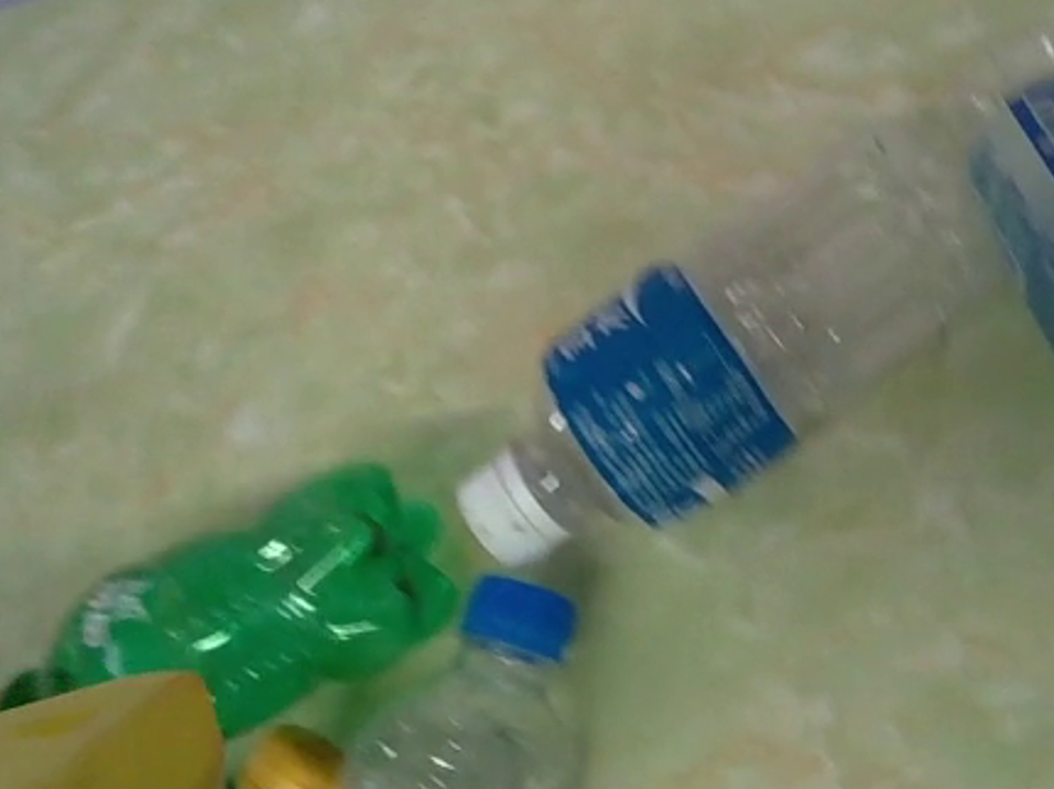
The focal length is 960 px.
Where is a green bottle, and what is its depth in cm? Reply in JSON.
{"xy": [305, 599], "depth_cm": 26.0}
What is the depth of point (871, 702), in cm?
25.2
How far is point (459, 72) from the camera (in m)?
0.416
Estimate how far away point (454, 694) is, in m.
0.249
